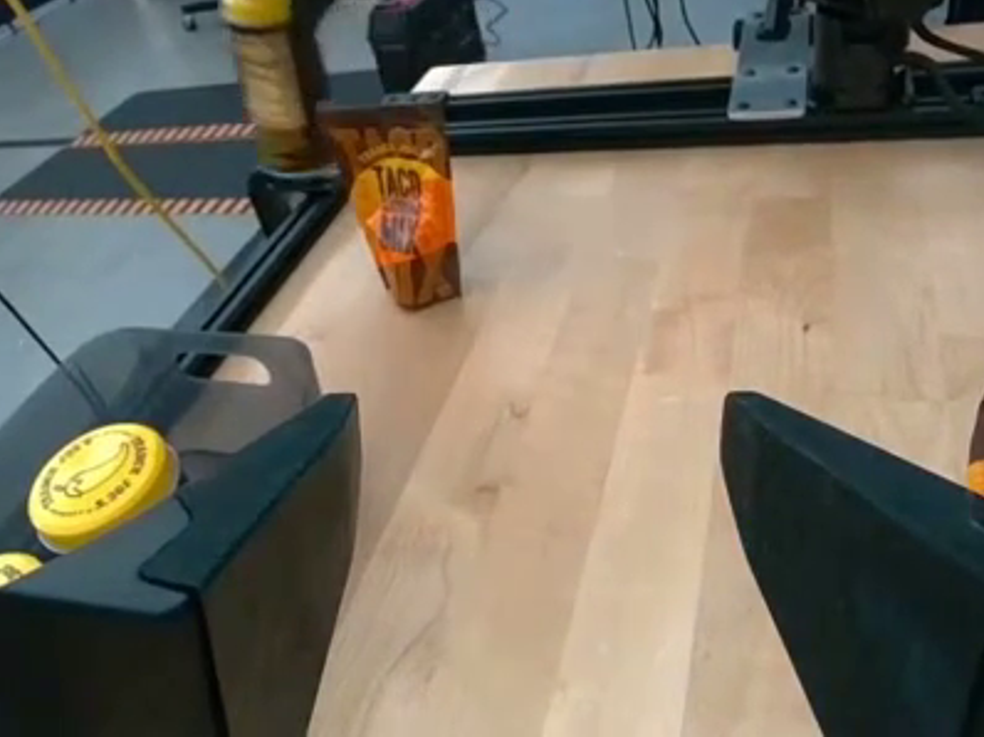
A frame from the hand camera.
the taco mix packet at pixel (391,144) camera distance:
45.3 cm.
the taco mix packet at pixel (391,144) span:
11.9 cm.
